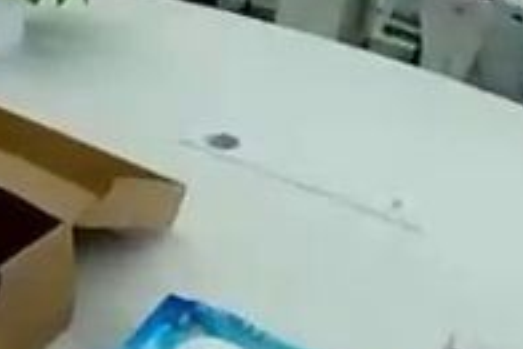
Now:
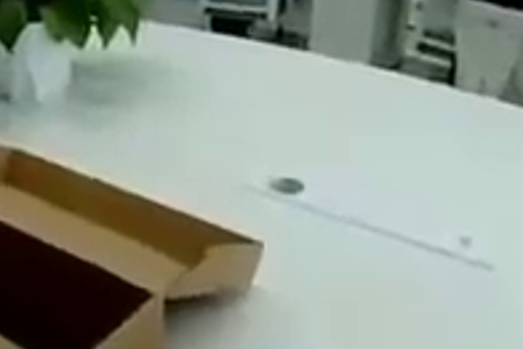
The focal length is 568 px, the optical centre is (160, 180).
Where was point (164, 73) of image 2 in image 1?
[119, 33]
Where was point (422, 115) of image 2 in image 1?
[373, 87]
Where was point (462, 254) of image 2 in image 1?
[392, 215]
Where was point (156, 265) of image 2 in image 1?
[72, 197]
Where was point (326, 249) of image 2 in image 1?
[253, 200]
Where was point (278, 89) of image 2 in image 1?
[228, 53]
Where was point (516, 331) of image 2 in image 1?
[439, 291]
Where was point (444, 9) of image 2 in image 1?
out of view
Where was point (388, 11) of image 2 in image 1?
out of view
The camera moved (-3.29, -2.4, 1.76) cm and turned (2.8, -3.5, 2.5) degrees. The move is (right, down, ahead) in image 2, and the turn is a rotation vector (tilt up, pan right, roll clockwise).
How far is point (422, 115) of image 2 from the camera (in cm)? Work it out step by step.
Same point in image 1: (373, 87)
Lens distortion: too large to triangulate
Depth by eye ≈ 86.3 cm
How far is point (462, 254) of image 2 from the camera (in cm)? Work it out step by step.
Same point in image 1: (392, 215)
Lens distortion: too large to triangulate
Depth by eye ≈ 51.5 cm
